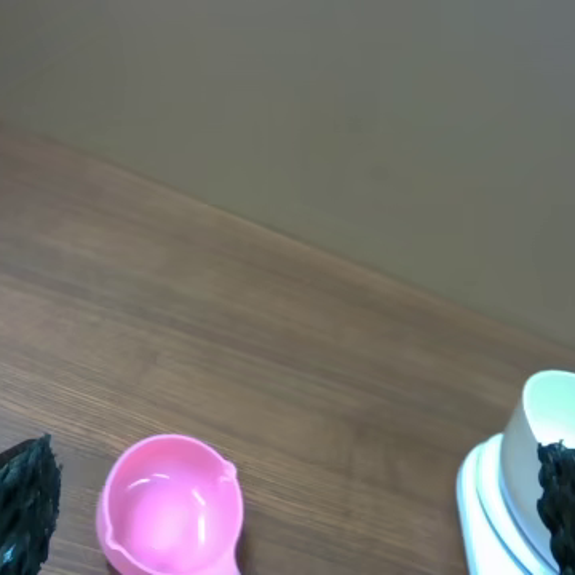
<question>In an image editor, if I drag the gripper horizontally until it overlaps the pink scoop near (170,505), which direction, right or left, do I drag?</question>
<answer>Left</answer>
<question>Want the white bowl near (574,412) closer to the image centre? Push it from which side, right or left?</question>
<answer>Right</answer>
